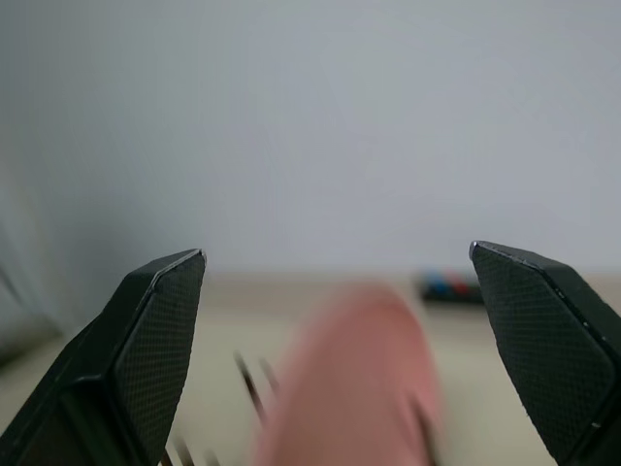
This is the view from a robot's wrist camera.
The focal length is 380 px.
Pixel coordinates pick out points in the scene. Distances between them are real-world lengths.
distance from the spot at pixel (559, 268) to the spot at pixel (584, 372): 0.8 inches
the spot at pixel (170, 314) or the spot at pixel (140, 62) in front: The spot at pixel (170, 314)
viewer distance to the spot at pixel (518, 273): 3.1 inches
